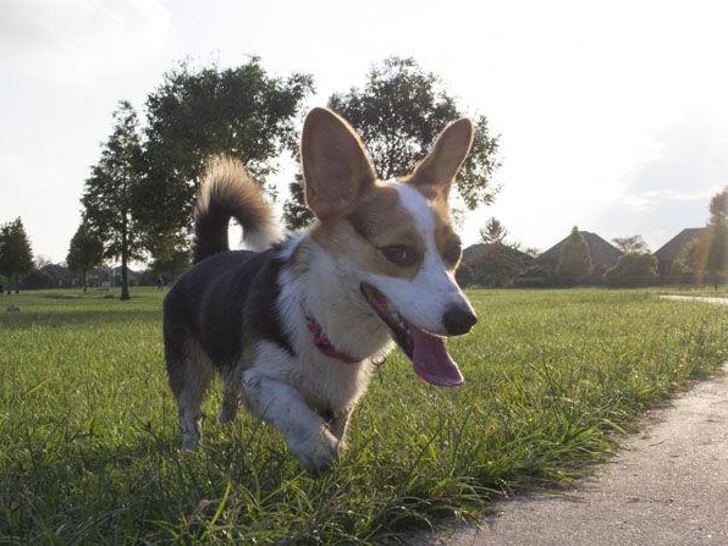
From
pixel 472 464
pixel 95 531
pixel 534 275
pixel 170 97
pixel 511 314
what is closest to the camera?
pixel 95 531

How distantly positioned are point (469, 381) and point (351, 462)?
2.87 m

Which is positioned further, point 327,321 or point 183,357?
point 183,357

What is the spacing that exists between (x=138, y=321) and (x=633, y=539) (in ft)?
45.4

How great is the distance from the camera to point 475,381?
5.57 meters

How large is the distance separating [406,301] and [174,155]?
24822mm

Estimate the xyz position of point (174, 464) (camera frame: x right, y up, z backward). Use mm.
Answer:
(-700, -707, -2723)

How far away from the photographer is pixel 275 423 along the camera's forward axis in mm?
2989

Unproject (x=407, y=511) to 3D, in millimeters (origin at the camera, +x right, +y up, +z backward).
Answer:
(142, -784, -2449)

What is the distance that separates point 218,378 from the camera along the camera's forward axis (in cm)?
451

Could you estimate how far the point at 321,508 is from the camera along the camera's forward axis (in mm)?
2267

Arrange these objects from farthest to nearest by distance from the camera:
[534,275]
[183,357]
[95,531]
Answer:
[534,275] > [183,357] > [95,531]

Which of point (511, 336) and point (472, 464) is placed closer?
point (472, 464)

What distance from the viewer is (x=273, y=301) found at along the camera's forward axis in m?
3.34

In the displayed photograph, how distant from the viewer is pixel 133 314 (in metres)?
19.2

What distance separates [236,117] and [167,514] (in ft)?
92.6

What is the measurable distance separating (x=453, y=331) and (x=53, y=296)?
2136 inches

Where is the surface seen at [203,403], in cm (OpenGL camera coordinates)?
(-98, -79, -449)

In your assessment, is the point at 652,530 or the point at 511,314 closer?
the point at 652,530

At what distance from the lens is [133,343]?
31.2 ft

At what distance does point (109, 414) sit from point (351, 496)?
2.36 metres

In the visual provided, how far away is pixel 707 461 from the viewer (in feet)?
10.8

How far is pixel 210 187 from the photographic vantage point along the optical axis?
16.8 feet
